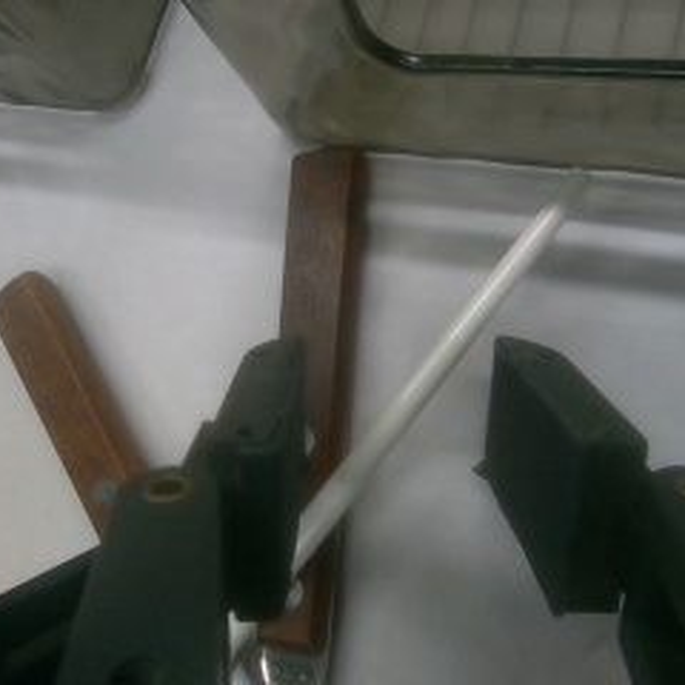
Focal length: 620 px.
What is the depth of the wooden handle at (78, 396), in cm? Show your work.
Real size ≈ 1.6 cm
Edges: (41, 415), (105, 383)
Size in the image = √((105 - 41)² + (415 - 383)²) = 72 px
Distance = focal length × real size / size in the image = 620 × 1.6 / 72 = 13.8 cm
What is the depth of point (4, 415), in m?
0.154
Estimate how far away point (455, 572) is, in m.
0.113
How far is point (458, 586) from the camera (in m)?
0.112
